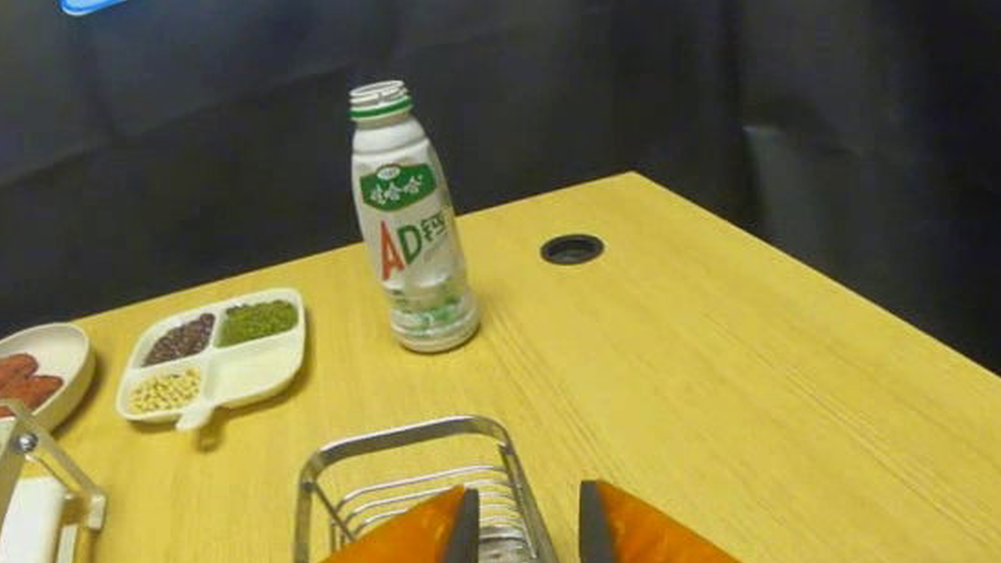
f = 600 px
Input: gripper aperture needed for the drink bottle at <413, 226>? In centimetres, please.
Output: Around 5.9 cm, I'd say.
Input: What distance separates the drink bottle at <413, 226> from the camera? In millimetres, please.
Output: Maybe 349 mm.
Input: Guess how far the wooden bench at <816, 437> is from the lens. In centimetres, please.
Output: Somewhere near 26.5 cm.
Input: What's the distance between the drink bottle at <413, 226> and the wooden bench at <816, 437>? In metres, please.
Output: approx 0.260 m
